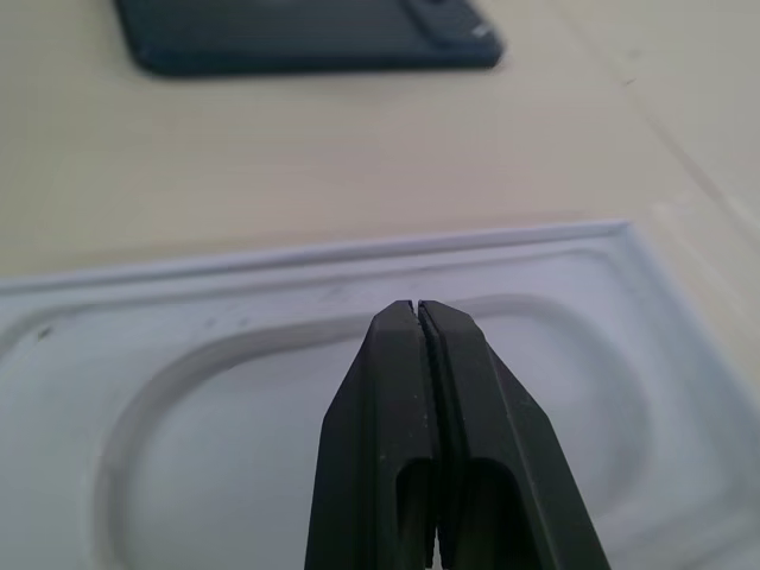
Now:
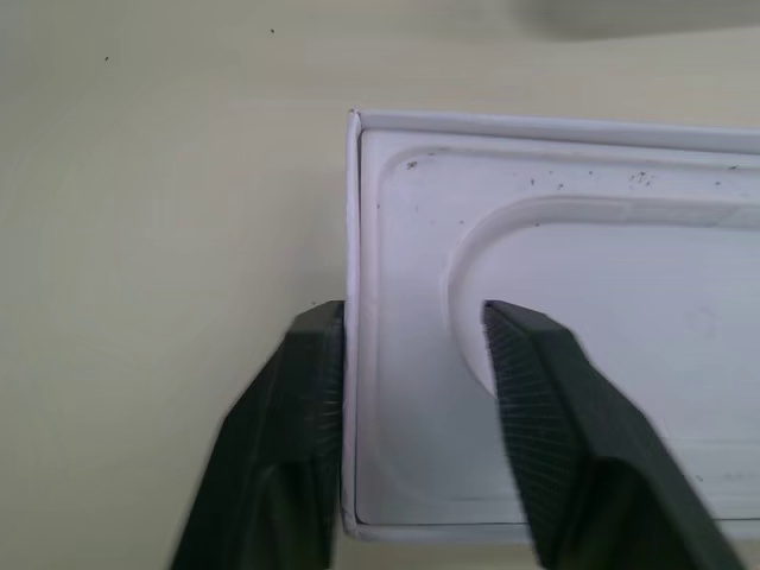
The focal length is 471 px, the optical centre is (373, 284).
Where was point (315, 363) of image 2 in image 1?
on the gripper
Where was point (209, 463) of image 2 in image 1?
on the gripper
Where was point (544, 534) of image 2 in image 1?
on the gripper
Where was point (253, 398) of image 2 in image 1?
on the gripper
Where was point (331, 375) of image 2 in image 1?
on the gripper
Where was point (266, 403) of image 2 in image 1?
on the gripper
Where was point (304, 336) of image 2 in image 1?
on the gripper
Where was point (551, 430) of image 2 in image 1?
on the gripper
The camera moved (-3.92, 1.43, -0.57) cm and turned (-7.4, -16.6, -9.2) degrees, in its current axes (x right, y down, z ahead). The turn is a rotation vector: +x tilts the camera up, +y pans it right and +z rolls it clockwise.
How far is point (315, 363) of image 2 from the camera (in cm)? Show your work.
Match in image 1: it moves with the camera, so can't triangulate
Depth ≈ 7.1 cm
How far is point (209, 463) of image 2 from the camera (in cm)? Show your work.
Match in image 1: it moves with the camera, so can't triangulate
Depth ≈ 6.1 cm
